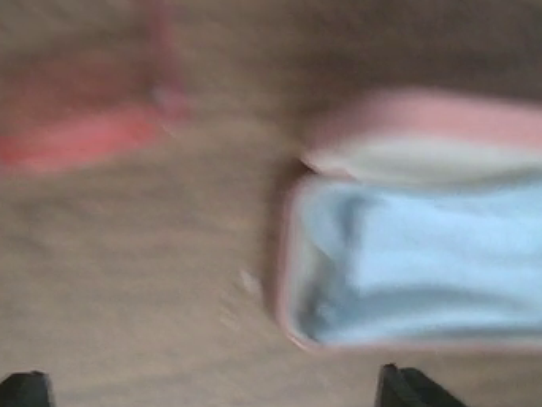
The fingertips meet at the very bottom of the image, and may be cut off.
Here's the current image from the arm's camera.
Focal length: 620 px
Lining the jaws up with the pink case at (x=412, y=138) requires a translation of 5.8 cm to the right and 0.6 cm up.
